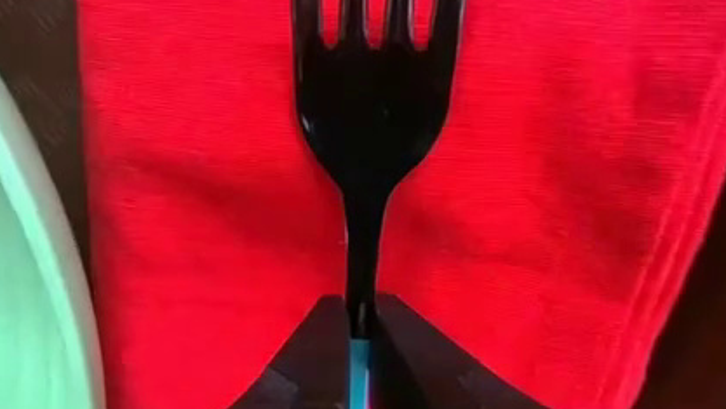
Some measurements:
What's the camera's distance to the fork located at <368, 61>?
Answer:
Approximately 3.7 inches.
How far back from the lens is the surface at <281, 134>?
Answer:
Approximately 4.1 inches.
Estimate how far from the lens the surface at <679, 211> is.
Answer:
Approximately 4.0 inches.
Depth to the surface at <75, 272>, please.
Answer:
Approximately 3.5 inches.
